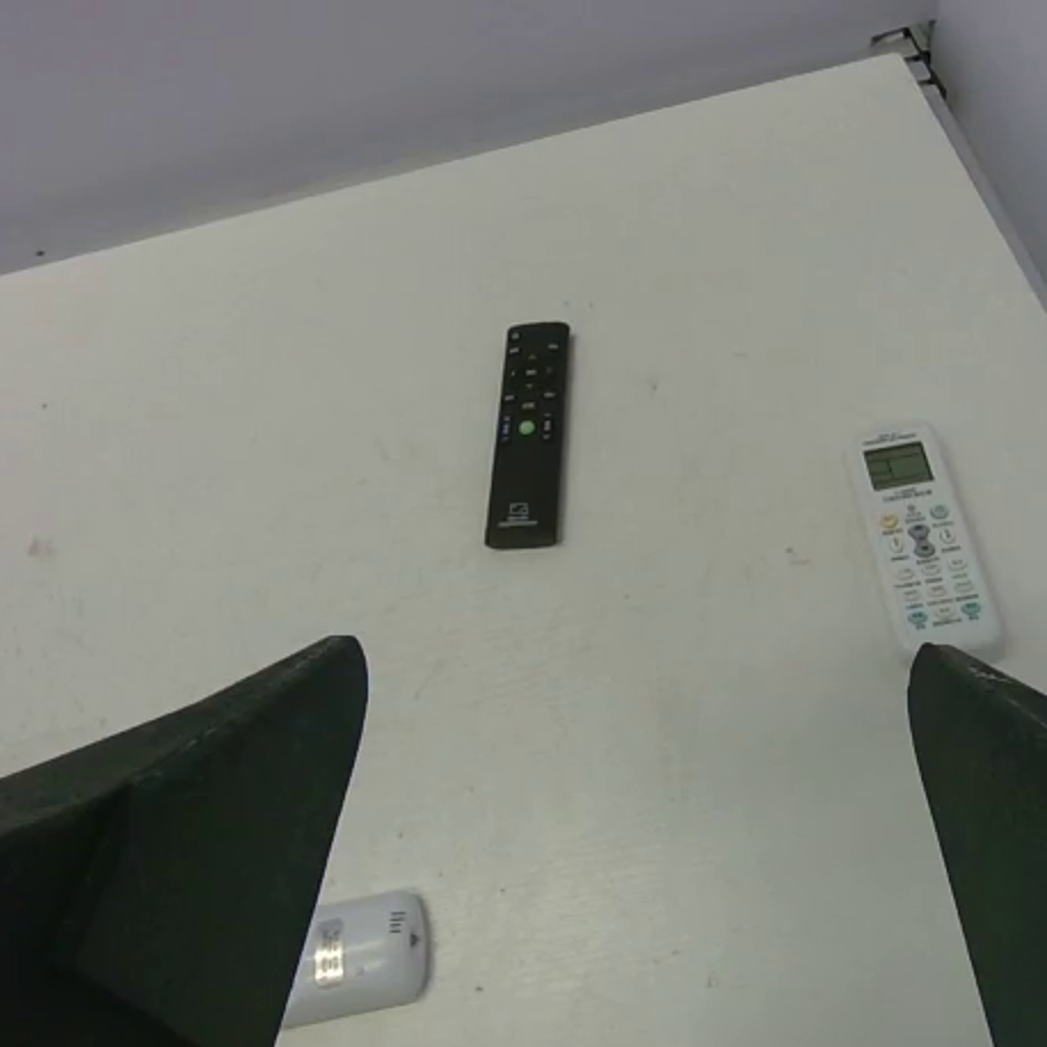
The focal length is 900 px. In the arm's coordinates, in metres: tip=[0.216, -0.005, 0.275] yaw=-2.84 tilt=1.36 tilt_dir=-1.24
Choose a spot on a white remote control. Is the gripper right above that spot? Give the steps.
White remote control: at (938, 595)
Spot straight below the gripper: (735, 887)
Offset right in the image ≈ 0.102 m
Offset up in the image ≈ 0.125 m
Image right, in the arm's axes = (cos(yaw), sin(yaw)) = (cos(-2.84), sin(-2.84)) = (-0.955, -0.297)
Image up, in the arm's axes = (-sin(yaw), cos(yaw)) = (0.297, -0.955)
Move = offset right × image right + offset up × image up = 0.102 × (-0.955, -0.297) + 0.125 × (0.297, -0.955) = (-0.060, -0.150) m
New position = tip + move = (0.216, -0.005) + (-0.060, -0.150) = (0.156, -0.155) m
Distance to move = √((-0.060)² + (-0.150)²) = 0.162 m
Lined up (within 0.02 m)? 0.162 ≥ 0.02, so no
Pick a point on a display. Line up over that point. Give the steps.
Display: at (897, 467)
Spot straight below the gripper: (735, 887)
Offset right in the image ≈ 0.092 m
Offset up in the image ≈ 0.199 m
Image right, in the arm's axes = (cos(yaw), sin(yaw)) = (cos(-2.84), sin(-2.84)) = (-0.955, -0.297)
Image up, in the arm's axes = (-sin(yaw), cos(yaw)) = (0.297, -0.955)
Move = offset right × image right + offset up × image up = 0.092 × (-0.955, -0.297) + 0.199 × (0.297, -0.955) = (-0.029, -0.217) m
New position = tip + move = (0.216, -0.005) + (-0.029, -0.217) = (0.187, -0.222) m
Distance to move = √((-0.029)² + (-0.217)²) = 0.219 m
Lined up to begin with (within 0.02 m)? 0.219 ≥ 0.02, so no
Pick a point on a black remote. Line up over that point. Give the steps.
Black remote: at (536, 348)
Spot straight below the gripper: (735, 887)
Offset right in the image ≈ -0.104 m
Offset up in the image ≈ 0.304 m
Image right, in the arm's axes = (cos(yaw), sin(yaw)) = (cos(-2.84), sin(-2.84)) = (-0.955, -0.297)
Image up, in the arm's axes = (-sin(yaw), cos(yaw)) = (0.297, -0.955)
Move = offset right × image right + offset up × image up = -0.104 × (-0.955, -0.297) + 0.304 × (0.297, -0.955) = (0.190, -0.259) m
New position = tip + move = (0.216, -0.005) + (0.190, -0.259) = (0.406, -0.264) m
Distance to move = √(0.190² + (-0.259)²) = 0.321 m
Lined up to begin with (within 0.02 m)? 0.321 ≥ 0.02, so no
